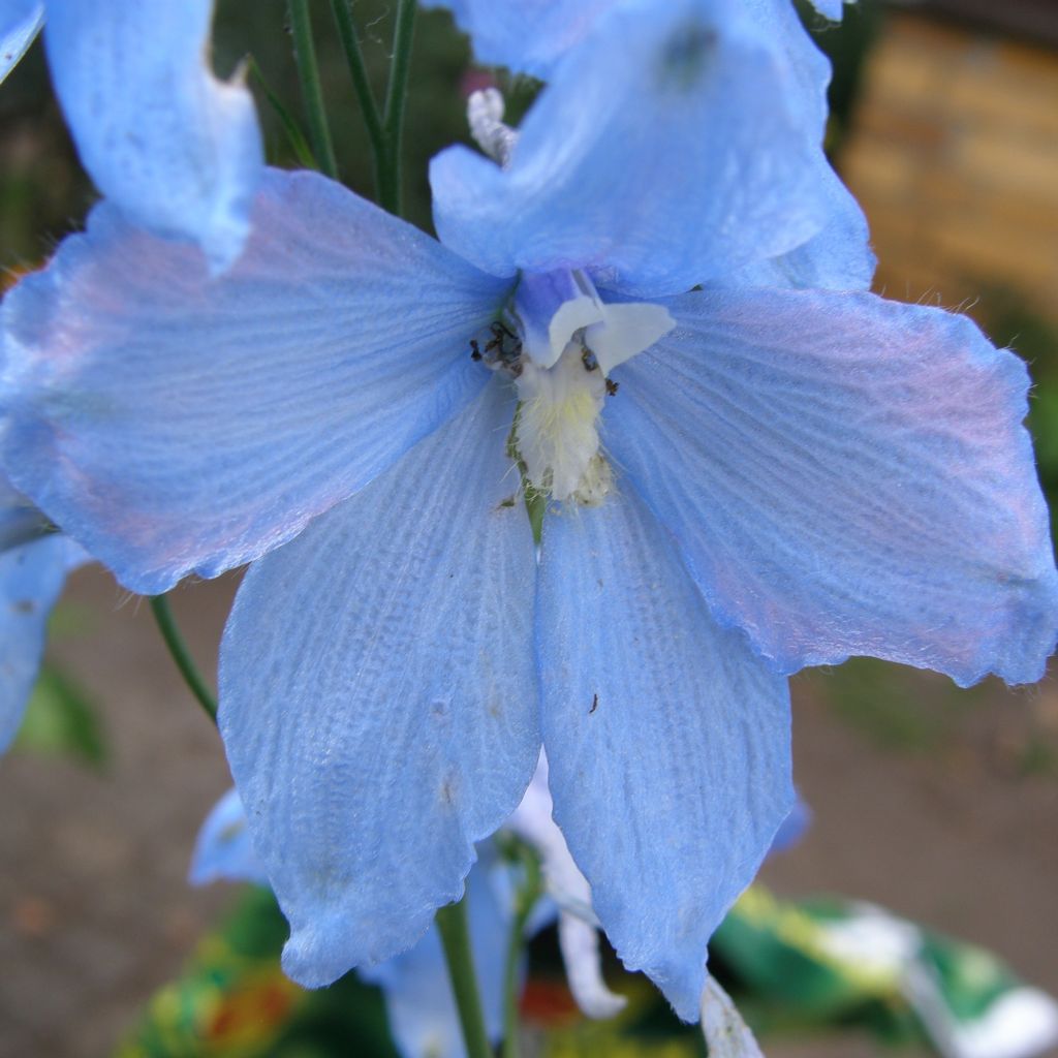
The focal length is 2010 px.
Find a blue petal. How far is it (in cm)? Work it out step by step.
Position in the image: (385, 693)
Opposite edges: (317, 981), (491, 389)
Apparent size = √((491 - 317)² + (981 - 389)²) = 617 px
Actual size ≈ 3.0 cm
Distance from the camera = focal length × actual size / apparent size = 2010 × 3.0 / 617 = 9.8 cm
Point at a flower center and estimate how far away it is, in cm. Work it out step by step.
Position in the image: (566, 376)
Opposite edges: (560, 500), (572, 272)
Apparent size = √((572 - 560)² + (500 - 272)²) = 228 px
Actual size ≈ 1.1 cm
Distance from the camera = focal length × actual size / apparent size = 2010 × 1.1 / 228 = 9.7 cm
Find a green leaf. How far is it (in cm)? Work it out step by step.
Position in the image: (61, 721)
Opposite edges: (35, 688), (96, 766)
Apparent size = √((96 - 35)² + (766 - 688)²) = 99 px
Actual size ≈ 1.2 cm
Distance from the camera = focal length × actual size / apparent size = 2010 × 1.2 / 99 = 24.4 cm
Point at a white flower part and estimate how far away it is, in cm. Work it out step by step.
Position in the image: (566, 899)
Opposite edges: (540, 753), (602, 1016)
Apparent size = √((602 - 540)² + (1016 - 753)²) = 270 px
Actual size ≈ 1.7 cm
Distance from the camera = focal length × actual size / apparent size = 2010 × 1.7 / 270 = 12.7 cm
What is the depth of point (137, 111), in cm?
8.2
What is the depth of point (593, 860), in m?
0.097
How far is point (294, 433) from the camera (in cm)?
9.3
